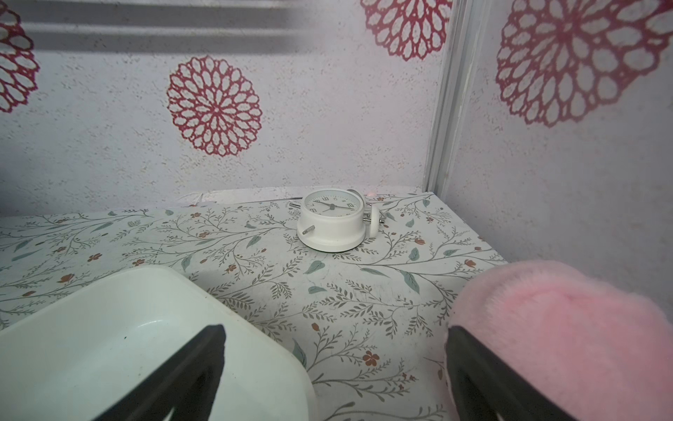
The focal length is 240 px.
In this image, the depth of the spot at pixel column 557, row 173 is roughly 30.3 centimeters.
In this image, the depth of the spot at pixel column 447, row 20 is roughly 43.6 centimeters.
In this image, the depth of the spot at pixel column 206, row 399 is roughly 8.4 centimeters.
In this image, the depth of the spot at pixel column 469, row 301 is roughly 17.4 centimeters.
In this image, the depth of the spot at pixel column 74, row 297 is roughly 21.3 centimeters.
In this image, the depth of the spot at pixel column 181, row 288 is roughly 23.2 centimeters.
